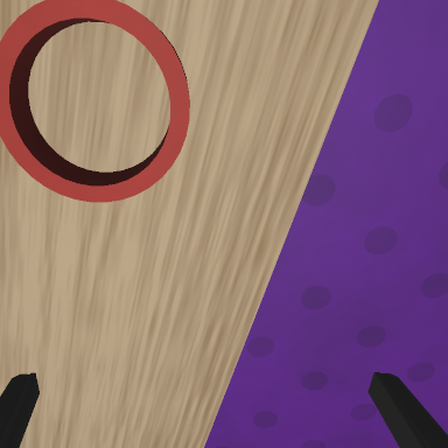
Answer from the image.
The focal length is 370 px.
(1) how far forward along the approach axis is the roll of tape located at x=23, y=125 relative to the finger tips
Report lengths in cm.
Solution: 11.6 cm
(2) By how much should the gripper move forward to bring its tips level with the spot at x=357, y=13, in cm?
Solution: 12.5 cm
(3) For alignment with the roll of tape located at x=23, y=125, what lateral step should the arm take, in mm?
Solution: 84 mm left
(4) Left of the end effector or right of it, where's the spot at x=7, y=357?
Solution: Left
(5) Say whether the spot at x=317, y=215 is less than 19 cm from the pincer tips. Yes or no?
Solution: Yes
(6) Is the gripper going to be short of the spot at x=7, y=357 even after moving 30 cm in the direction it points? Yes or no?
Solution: No
